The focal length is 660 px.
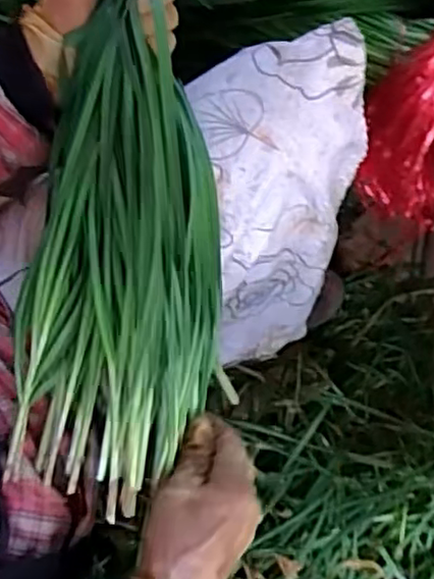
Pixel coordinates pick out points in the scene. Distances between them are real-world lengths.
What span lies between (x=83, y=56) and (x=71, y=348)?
0.619ft

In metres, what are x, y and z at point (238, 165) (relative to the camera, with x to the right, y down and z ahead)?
(0.015, -0.085, 0.449)

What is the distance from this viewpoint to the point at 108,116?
414mm

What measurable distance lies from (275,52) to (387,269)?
46.9cm

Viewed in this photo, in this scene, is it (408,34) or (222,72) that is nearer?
(222,72)

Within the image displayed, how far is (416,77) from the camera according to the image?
548 millimetres

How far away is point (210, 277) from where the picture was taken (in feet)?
1.462

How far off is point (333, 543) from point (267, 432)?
0.404 ft

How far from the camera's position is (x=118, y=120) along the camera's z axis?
1.354 ft

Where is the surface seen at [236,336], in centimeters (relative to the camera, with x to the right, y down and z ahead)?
(2.1, 4.9, 70.1)

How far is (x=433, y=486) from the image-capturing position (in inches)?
29.00

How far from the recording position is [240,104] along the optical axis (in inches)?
17.46

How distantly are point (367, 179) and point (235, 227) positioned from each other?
21.0cm

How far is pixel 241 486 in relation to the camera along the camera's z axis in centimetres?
42.4

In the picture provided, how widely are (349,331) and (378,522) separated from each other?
0.227 metres

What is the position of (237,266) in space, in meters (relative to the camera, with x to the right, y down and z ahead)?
(0.016, -0.018, 0.511)

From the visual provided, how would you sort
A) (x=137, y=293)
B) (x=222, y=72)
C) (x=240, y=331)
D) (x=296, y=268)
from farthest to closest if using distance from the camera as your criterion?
(x=240, y=331) → (x=296, y=268) → (x=222, y=72) → (x=137, y=293)

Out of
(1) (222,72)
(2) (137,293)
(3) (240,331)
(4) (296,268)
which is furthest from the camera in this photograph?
(3) (240,331)

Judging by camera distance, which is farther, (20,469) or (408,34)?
(408,34)

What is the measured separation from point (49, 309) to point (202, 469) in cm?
14.3

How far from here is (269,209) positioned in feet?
1.555

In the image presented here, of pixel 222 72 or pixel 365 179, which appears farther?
pixel 365 179

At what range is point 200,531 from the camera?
1.339 feet
